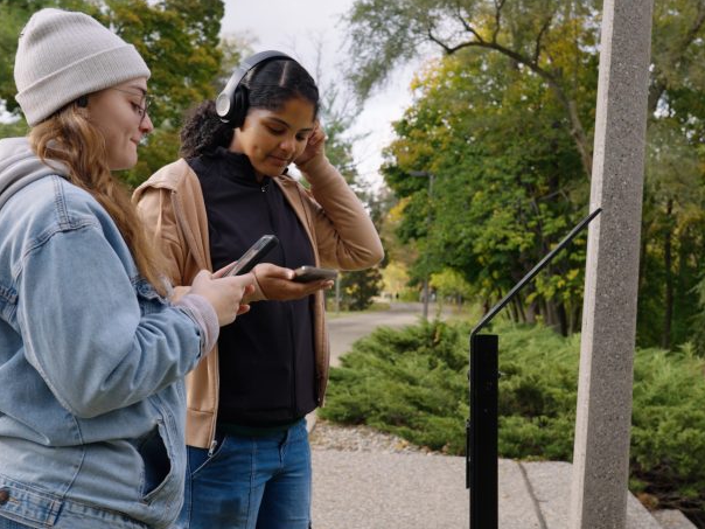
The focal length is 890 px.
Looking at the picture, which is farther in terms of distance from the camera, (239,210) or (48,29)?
(239,210)

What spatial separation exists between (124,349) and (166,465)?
0.95 ft

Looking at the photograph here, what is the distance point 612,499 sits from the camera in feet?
10.8

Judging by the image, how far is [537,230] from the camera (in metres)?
20.0

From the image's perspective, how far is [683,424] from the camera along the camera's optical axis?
657 centimetres

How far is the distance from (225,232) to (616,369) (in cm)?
166

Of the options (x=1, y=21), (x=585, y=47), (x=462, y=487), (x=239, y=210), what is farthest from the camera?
(x=585, y=47)

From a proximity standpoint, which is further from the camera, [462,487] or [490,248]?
[490,248]

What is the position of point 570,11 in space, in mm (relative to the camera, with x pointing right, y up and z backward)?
(4162, 4845, -17058)

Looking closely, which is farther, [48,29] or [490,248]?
[490,248]

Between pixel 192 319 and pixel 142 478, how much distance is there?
285 mm

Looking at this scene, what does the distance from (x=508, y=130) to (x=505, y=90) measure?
891mm

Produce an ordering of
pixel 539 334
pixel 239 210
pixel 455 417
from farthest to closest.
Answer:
1. pixel 539 334
2. pixel 455 417
3. pixel 239 210

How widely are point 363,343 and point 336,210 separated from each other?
7.90 m

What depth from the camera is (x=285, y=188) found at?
2.47 m

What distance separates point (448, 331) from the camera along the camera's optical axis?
9607mm

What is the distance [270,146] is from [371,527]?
2.88 meters

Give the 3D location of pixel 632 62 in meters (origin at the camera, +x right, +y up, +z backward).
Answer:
(0.99, 0.72, -3.18)

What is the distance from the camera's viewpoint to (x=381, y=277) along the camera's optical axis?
62.0m

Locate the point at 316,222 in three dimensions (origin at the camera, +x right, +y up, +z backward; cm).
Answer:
(-11, 13, -272)

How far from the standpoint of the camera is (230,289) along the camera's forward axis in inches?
67.4

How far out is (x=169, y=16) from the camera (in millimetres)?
21109

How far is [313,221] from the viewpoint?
2.69m
